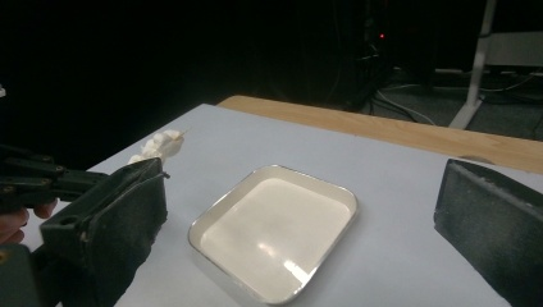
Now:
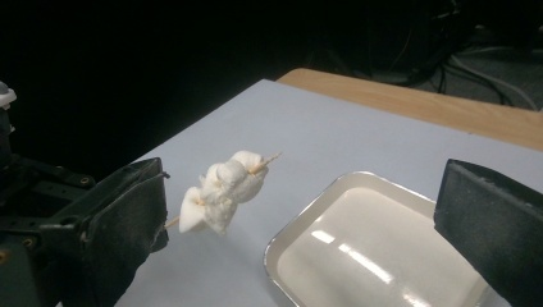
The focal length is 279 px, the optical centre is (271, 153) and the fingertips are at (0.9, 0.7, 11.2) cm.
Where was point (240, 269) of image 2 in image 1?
[169, 240]
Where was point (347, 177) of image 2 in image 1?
[261, 170]
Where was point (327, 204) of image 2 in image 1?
[244, 191]
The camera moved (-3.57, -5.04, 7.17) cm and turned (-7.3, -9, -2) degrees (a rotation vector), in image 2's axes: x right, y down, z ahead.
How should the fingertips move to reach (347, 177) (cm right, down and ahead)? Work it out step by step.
In image 1: (261, 170)
Lens distortion: small
With the camera's turn undone = (261, 170) rotated by (7.3, 9, 2) degrees = (305, 135)
Shift in x = 305 - 347 = -42 px
Pixels from centre = 305 - 271 = 34 px
Depth = (focal length * move right - pixels from centre * move ahead) / shift = (279 * (-3.57) - 34 * 7.17) / (-42) = (-996.03 - 243.78) / (-42) = -1239.81 / (-42) = 29.5 cm
Right of the camera = (x - centre x) * depth / focal length = (347 - 271) * 29.5 / 279 = 8.0 cm
Down from the camera = (y - centre y) * depth / focal length = (177 - 153) * 29.5 / 279 = 2.5 cm
Offset = (right, down, depth) - fingertips = (8.0, 2.5, 29.5) - (0.9, 0.7, 11.2) = (7.1, 1.8, 18.3) cm
Between the fingers? no
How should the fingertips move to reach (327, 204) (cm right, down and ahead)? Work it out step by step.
In image 1: (244, 191)
Lens distortion: small
With the camera's turn undone = (244, 191) rotated by (7.3, 9, 2) degrees = (287, 155)
Shift in y = 155 - 204 = -49 px
Pixels from centre = 155 - 153 = 2 px
Depth = (focal length * move down - pixels from centre * move ahead) / shift = (279 * (-5.04) - 2 * 7.17) / (-49) = (-1406.16 - 14.34) / (-49) = -1420.5 / (-49) = 29.0 cm
Right of the camera = (x - centre x) * depth / focal length = (327 - 271) * 29.0 / 279 = 5.8 cm
Down from the camera = (y - centre y) * depth / focal length = (204 - 153) * 29.0 / 279 = 5.3 cm
Offset = (right, down, depth) - fingertips = (5.8, 5.3, 29.0) - (0.9, 0.7, 11.2) = (4.9, 4.6, 17.8) cm
Between the fingers? no
